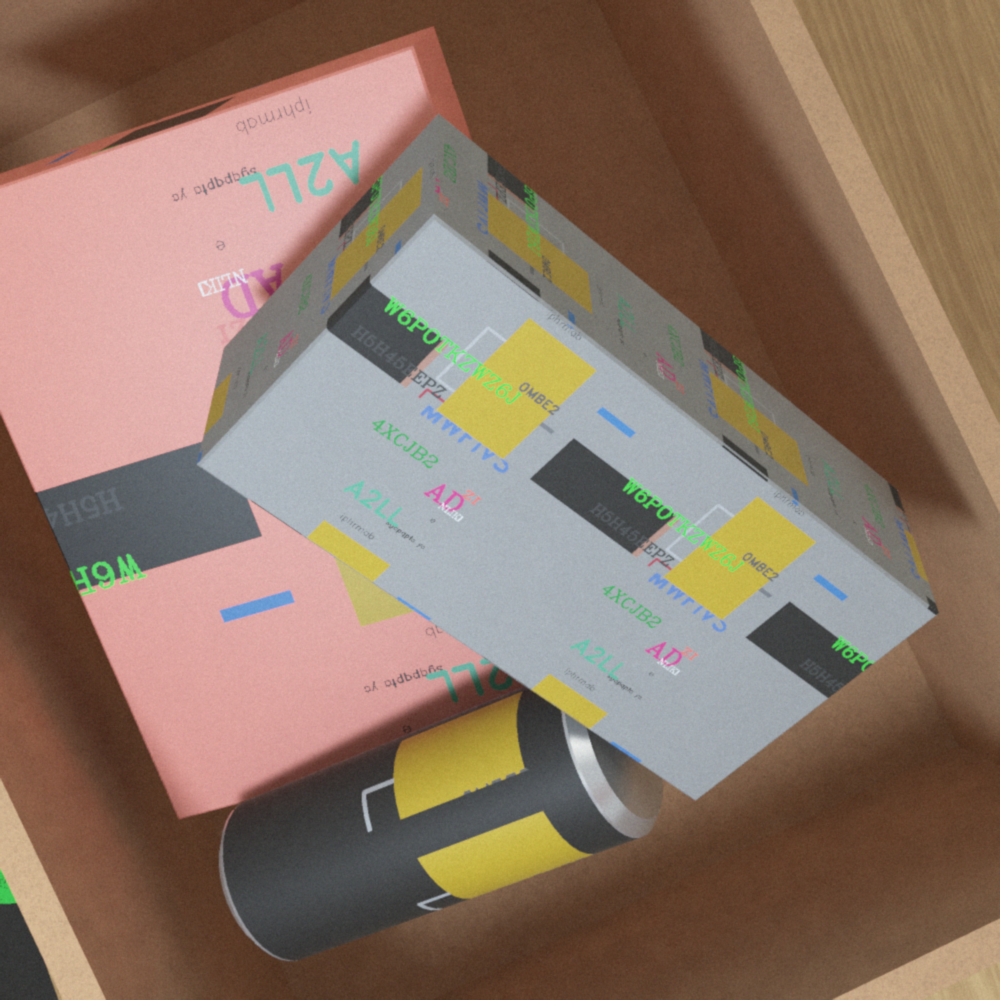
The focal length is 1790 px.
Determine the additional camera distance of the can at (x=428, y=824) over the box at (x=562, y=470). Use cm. 7.1 centimetres
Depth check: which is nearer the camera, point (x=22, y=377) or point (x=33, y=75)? point (x=22, y=377)
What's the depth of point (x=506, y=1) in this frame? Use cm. 71.2 centimetres
